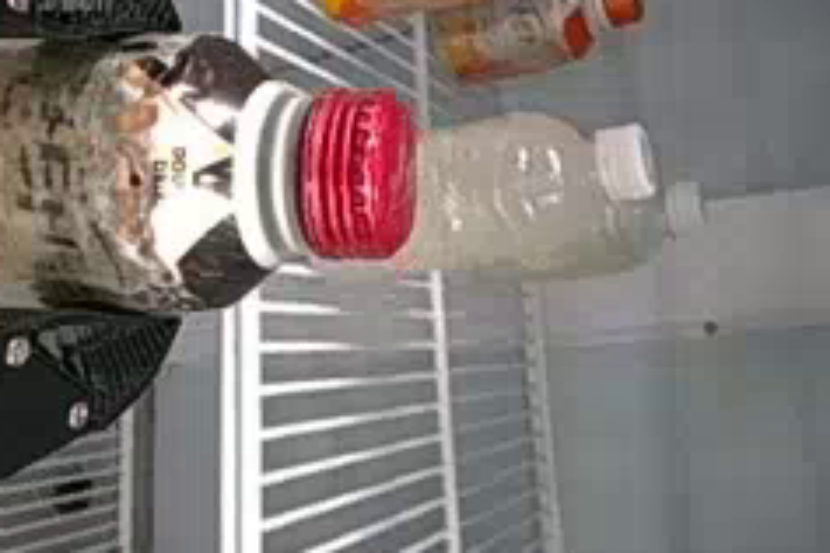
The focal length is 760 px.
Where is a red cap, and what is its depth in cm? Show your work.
Location: (355, 173)
Endpoints: (357, 92), (357, 257)
Span in the image = 257 - 92 = 165 px
Physical span: about 3.6 cm
Distance = focal length * physical span / span in the image = 760 * 3.6 / 165 = 16.6 cm
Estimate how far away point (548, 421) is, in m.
0.575
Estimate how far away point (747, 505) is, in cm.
50.8
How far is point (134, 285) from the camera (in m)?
0.161
